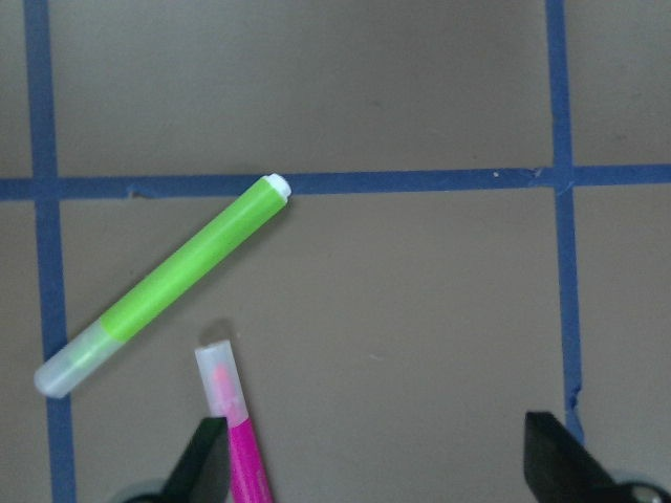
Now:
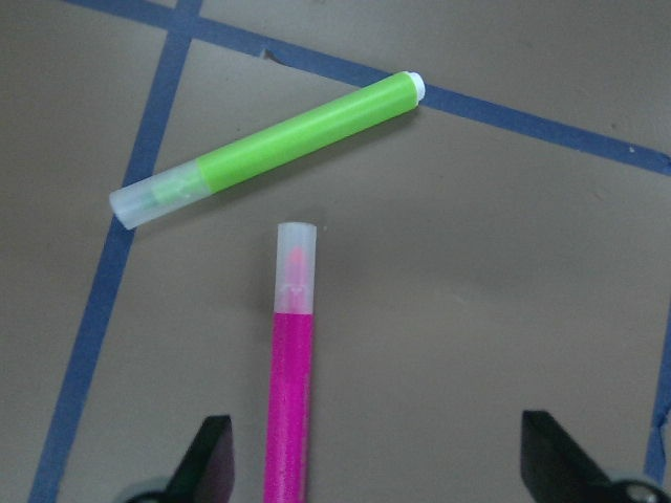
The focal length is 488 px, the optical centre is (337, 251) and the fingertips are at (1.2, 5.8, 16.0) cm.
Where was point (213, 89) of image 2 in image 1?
[96, 243]
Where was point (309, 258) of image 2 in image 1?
[231, 373]
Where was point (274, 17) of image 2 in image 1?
[130, 155]
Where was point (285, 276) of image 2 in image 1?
[215, 396]
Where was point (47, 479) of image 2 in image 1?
out of view
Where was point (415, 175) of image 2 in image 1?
[306, 261]
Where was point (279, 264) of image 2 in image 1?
[206, 387]
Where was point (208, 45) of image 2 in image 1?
[76, 202]
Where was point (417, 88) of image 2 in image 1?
[281, 191]
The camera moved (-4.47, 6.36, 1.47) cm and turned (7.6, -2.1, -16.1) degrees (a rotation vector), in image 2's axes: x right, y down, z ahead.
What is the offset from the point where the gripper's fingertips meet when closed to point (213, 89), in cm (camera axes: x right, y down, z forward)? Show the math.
Same point in image 1: (96, 243)
Lens distortion: small
With the camera's turn undone = (96, 243) rotated by (-7.6, 2.1, 16.1) degrees = (121, 244)
Parallax in y = 244 - 89 = 155 px
Pixels from centre = 244 - 251 = -7 px
Depth = (focal length × move down - pixels from centre × move ahead) / parallax = (488 × 6.36 - (-7) × 1.47) / 155 = (3103.68 - (-10.29)) / 155 = 3113.97 / 155 = 20.1 cm
Right of the camera = (x - centre x) × depth / focal length = (213 - 337) × 20.1 / 488 = -5.1 cm
Down from the camera = (y - centre y) × depth / focal length = (89 - 251) × 20.1 / 488 = -6.7 cm
From the fingertips = (right, down, depth) - fingertips = (-5.1, -6.7, 20.1) - (1.2, 5.8, 16.0) = (-6.3, -12.5, 4.1) cm
Would closing now pinch that exact spot? no
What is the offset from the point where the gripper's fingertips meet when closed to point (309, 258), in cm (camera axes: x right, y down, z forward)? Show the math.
Same point in image 1: (231, 373)
Lens distortion: small
With the camera's turn undone = (231, 373) rotated by (-7.6, 2.1, 16.1) degrees = (206, 409)
Parallax in y = 409 - 258 = 151 px
Pixels from centre = 409 - 251 = 158 px
Depth = (focal length × move down - pixels from centre × move ahead) / parallax = (488 × 6.36 - 158 × 1.47) / 151 = (3103.68 - 232.26) / 151 = 2871.42 / 151 = 19.0 cm
Right of the camera = (x - centre x) × depth / focal length = (309 - 337) × 19.0 / 488 = -1.1 cm
Down from the camera = (y - centre y) × depth / focal length = (258 - 251) × 19.0 / 488 = 0.3 cm
From the fingertips = (right, down, depth) - fingertips = (-1.1, 0.3, 19.0) - (1.2, 5.8, 16.0) = (-2.3, -5.5, 3.0) cm
Would closing now pinch that exact spot? no
